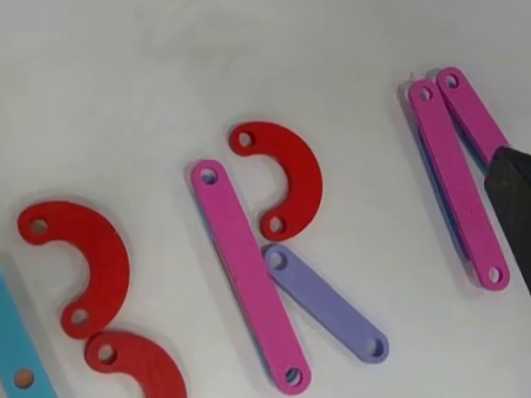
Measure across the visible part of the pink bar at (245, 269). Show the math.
True size ≈ 13.1 cm
Edge pixels: (200, 161), (298, 393)
Size in pixels = √((298 - 200)² + (393 - 161)²) = 252 px
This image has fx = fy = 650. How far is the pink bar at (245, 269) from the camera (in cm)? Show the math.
Distance from the camera = focal length × true size / size in pixels = 650 × 13.1 / 252 = 33.8 cm
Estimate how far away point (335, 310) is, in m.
0.348
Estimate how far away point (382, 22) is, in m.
0.400
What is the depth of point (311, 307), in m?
0.346
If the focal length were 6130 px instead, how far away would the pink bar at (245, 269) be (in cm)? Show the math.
Distance from the camera = focal length × true size / size in pixels = 6130 × 13.1 / 252 = 318.7 cm
